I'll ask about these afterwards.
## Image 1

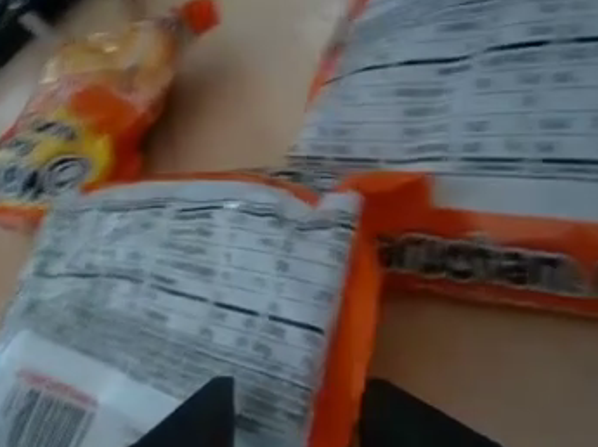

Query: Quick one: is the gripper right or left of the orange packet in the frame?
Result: Right
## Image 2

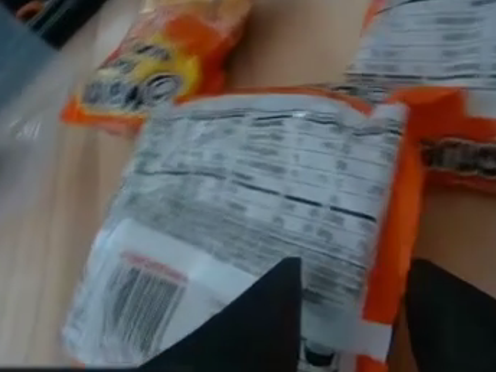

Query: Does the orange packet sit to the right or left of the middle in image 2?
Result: Left
